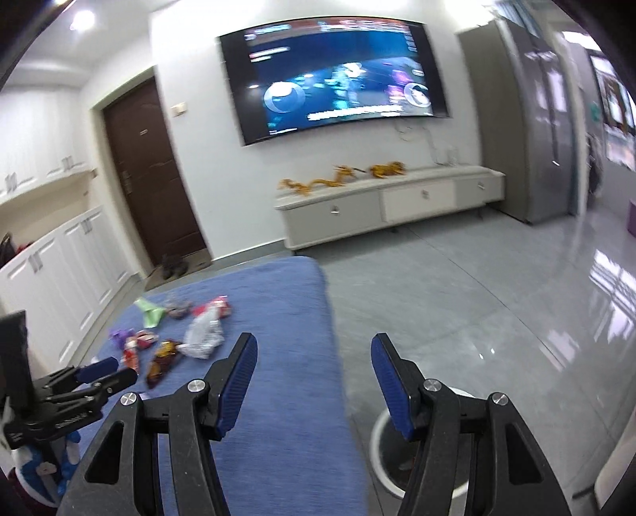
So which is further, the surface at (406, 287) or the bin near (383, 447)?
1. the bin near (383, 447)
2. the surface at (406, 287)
2
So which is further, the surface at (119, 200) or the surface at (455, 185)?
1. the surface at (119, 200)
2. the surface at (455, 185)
1
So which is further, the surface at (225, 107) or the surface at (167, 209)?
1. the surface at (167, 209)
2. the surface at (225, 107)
1
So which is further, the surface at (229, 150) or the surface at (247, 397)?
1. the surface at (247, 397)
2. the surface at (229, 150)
2
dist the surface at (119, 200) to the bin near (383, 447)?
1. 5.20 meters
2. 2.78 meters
2
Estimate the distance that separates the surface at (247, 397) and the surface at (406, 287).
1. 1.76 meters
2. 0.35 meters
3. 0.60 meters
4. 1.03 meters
4
